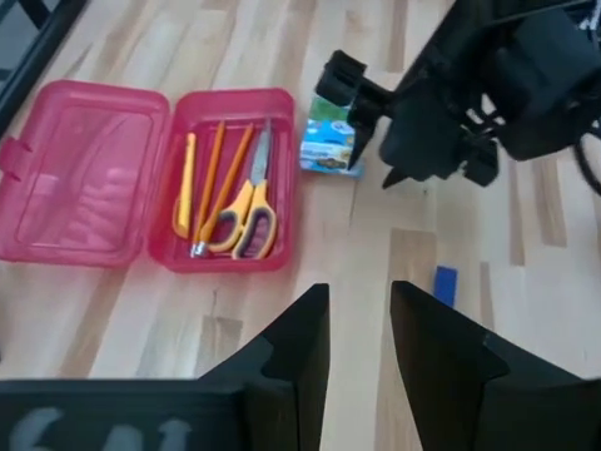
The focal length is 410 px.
Question: To tow the pink case at x=89, y=164 toward the nearer side edge of the picture, do you pull it right?
Answer: No.

Question: Would a small rightward shift of the gripper, as seen by the wrist camera, take it toward or away from the yellow-handled scissors?
Answer: Away from.

